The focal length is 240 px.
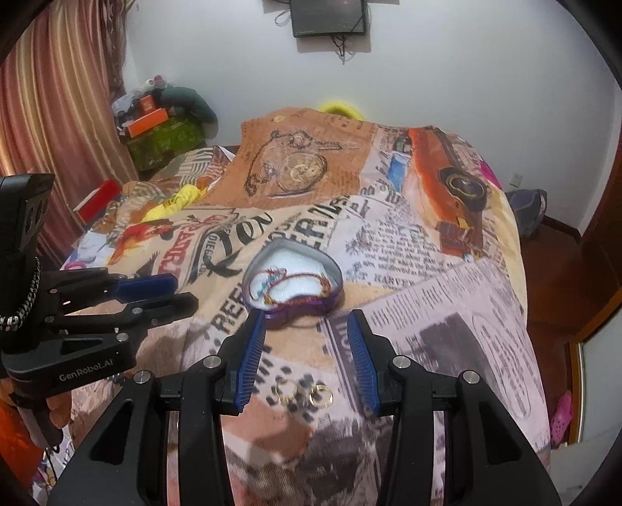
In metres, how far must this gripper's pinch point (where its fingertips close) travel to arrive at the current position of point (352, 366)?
0.095

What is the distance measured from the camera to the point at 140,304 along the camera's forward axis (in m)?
0.132

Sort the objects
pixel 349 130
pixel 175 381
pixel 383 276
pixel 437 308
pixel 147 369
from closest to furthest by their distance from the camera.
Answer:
pixel 175 381, pixel 147 369, pixel 437 308, pixel 383 276, pixel 349 130

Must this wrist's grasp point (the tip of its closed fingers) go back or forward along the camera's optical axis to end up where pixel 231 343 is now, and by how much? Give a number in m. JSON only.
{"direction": "back", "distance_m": 0.040}

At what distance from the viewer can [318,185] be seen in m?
0.516

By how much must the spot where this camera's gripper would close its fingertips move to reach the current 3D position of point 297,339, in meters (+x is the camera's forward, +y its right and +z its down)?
(0.091, -0.007, 0.043)

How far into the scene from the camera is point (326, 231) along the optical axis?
31.2 centimetres

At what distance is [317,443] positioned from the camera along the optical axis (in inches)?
5.48

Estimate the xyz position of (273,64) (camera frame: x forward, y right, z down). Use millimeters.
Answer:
(1082, -175, -1140)

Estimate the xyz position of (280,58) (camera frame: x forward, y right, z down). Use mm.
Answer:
(1046, -136, -1156)

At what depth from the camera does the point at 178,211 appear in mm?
563

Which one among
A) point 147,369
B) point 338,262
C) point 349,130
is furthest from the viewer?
point 349,130

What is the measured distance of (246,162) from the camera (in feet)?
2.022

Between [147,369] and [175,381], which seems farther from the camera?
[147,369]

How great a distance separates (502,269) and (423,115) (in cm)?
111.3

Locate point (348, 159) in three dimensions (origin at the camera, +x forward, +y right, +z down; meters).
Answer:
(0.525, 0.106, -0.230)

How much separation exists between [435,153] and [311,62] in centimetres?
98.3

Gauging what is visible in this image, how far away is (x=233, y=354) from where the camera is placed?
3.25 inches

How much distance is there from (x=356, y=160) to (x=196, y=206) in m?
0.401

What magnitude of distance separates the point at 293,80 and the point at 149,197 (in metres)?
1.033

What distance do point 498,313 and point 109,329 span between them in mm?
343

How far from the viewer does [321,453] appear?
12.9 cm

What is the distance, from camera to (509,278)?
0.338 m

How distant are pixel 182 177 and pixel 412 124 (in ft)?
4.077

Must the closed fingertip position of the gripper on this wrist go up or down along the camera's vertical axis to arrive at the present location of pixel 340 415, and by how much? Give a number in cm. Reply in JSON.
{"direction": "down", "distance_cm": 9.1}

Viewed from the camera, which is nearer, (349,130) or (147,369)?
(147,369)
